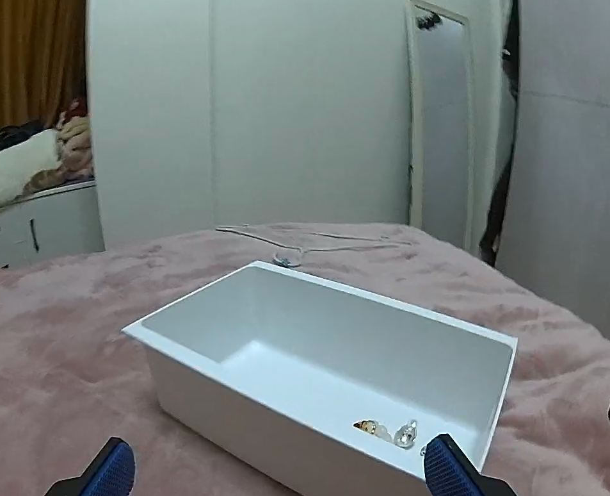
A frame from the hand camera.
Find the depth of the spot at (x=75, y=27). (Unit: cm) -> 146.6 cm
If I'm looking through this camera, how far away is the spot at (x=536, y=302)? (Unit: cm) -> 52.5 cm
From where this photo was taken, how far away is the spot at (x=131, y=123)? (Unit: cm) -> 109.4 cm
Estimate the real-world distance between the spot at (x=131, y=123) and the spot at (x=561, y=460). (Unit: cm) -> 126.8 cm
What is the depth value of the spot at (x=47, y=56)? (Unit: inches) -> 57.1 in
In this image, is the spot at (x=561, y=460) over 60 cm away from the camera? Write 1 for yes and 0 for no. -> 0
